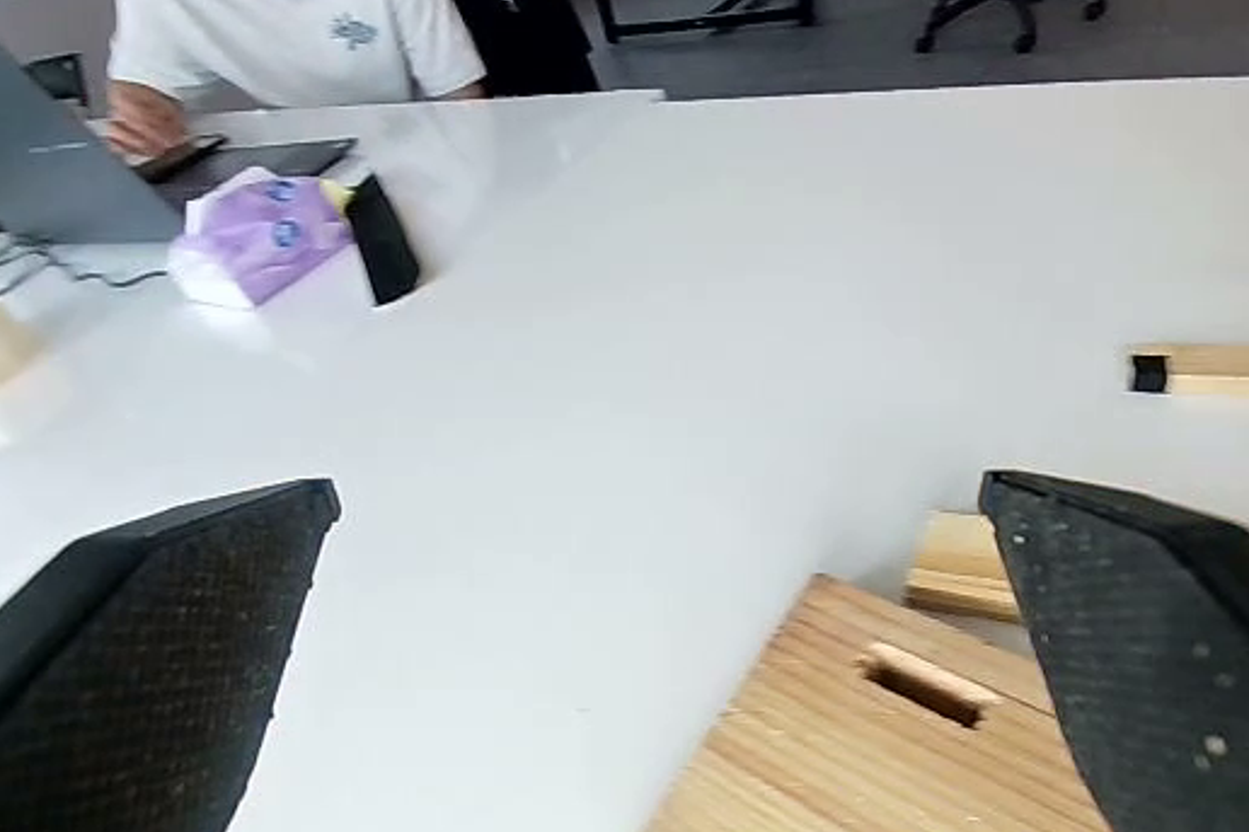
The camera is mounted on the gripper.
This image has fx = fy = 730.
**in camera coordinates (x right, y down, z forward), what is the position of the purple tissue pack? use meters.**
-0.297, -0.174, 0.588

